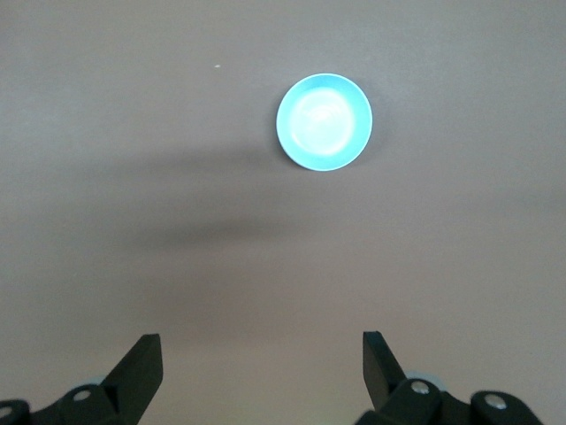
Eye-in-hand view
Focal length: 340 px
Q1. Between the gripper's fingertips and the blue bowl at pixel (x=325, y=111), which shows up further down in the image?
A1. The gripper's fingertips are further down in the image.

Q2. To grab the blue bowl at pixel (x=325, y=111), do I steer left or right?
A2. Right for the blue bowl at pixel (x=325, y=111).

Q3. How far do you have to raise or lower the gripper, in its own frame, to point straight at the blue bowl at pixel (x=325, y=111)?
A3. Move 0.16 m up.

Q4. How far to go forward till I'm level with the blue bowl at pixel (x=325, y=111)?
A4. 0.32 m more.

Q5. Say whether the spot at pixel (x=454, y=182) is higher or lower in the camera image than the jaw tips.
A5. In the camera image, the spot at pixel (x=454, y=182) appears higher than the jaw tips.

